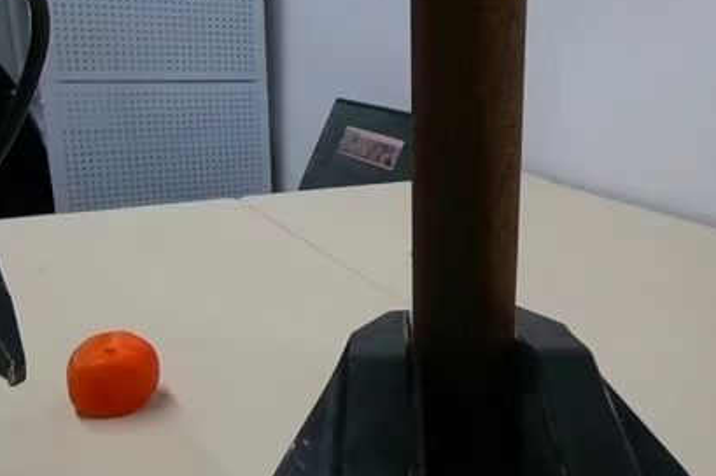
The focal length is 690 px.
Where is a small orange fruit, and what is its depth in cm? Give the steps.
Position in the image: (114, 368)
Edges: (67, 374), (158, 374)
Span in pixels = 158 − 67 = 91 px
Real span ≈ 4.0 cm
Distance = focal length × real span ÷ span in pixels = 690 × 4.0 ÷ 91 = 30.3 cm
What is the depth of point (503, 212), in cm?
7.5
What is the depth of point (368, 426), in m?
0.069
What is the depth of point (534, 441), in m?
0.072
